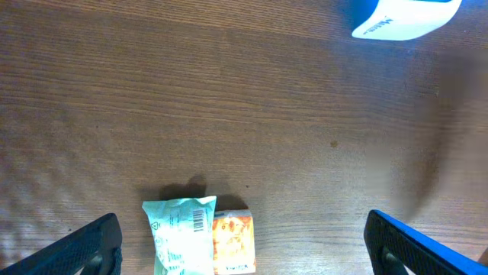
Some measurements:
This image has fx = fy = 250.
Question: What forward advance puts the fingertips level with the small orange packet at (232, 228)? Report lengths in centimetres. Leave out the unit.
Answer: 14.2

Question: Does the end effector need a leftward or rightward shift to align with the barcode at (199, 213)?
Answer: left

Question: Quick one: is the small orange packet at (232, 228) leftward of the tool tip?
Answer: Yes

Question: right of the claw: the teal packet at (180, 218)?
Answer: No

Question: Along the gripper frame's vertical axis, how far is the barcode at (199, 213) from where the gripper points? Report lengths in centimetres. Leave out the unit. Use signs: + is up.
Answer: -12.6

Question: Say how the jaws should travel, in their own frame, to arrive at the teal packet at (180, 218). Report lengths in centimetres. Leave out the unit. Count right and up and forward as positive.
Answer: (-7.1, -12.7, 13.4)

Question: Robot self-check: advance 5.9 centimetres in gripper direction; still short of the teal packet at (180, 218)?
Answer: Yes

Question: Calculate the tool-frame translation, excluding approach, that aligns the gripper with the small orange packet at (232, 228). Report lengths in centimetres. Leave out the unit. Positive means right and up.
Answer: (-1.4, -14.9)

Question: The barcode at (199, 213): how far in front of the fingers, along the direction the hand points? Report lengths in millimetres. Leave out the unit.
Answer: 141

